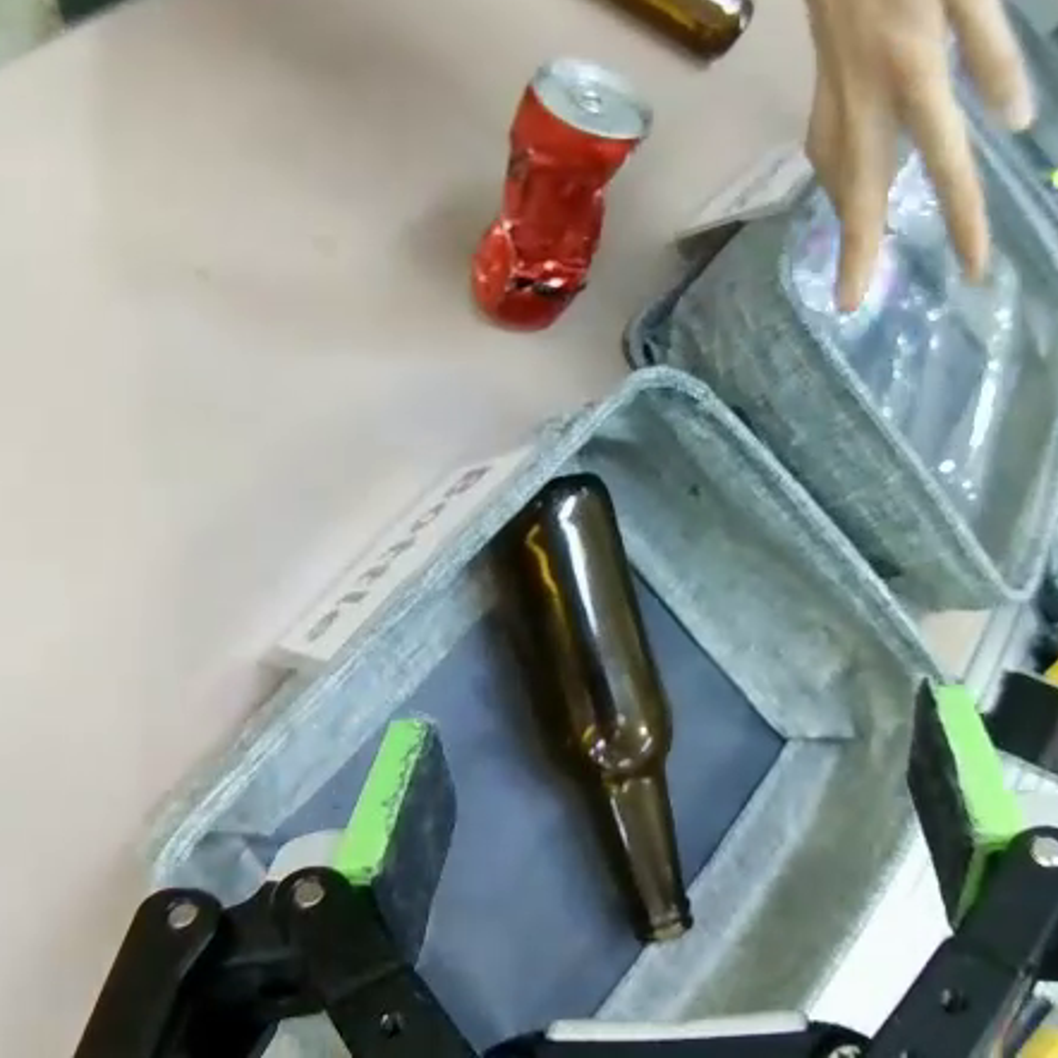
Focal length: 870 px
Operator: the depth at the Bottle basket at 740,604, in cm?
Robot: 40.3 cm
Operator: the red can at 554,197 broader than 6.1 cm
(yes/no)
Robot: No
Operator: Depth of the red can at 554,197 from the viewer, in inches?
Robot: 13.3 in
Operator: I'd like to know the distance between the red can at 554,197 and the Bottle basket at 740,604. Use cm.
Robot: 20.6 cm
